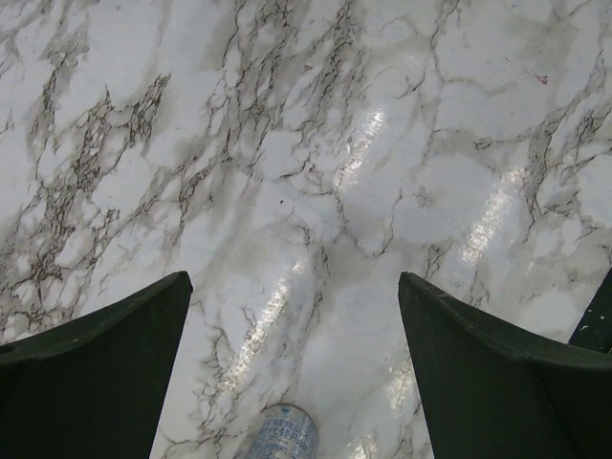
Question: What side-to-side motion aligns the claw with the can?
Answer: left 1 cm

